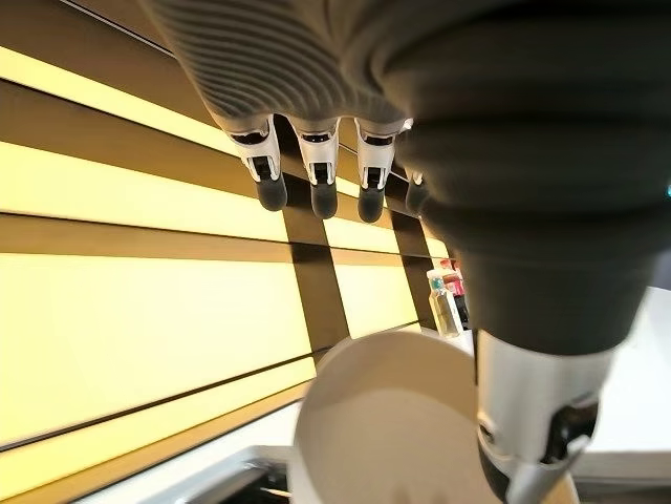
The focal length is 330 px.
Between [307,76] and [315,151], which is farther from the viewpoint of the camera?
[315,151]

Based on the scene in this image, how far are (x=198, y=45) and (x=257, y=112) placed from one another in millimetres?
25

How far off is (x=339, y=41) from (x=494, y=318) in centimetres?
5.8

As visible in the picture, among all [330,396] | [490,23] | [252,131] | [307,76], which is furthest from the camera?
[330,396]

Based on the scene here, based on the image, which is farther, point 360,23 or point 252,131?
point 252,131

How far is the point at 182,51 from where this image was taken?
7.5 cm

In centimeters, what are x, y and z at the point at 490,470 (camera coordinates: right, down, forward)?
(3.8, 5.1, 8.5)

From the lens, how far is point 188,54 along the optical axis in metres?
0.075

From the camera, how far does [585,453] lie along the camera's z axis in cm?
17.1

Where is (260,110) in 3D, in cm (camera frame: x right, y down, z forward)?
(-2.3, -4.6, 9.4)

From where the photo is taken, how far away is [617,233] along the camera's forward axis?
0.155ft

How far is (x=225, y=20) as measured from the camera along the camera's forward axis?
6.4cm

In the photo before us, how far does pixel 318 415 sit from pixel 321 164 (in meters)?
0.178

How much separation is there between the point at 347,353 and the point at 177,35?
0.214 metres

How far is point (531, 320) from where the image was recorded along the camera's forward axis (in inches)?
2.30

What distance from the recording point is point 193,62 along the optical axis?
7.8cm

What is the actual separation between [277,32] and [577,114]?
2.15 inches

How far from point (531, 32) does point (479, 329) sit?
5.0cm

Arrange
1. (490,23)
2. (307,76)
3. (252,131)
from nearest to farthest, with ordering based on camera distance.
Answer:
1. (490,23)
2. (307,76)
3. (252,131)

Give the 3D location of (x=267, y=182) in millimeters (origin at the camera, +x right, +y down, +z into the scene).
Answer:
(-36, -44, 162)

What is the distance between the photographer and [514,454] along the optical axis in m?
0.076

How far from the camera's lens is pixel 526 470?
76 millimetres

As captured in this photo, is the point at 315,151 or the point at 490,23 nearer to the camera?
the point at 490,23
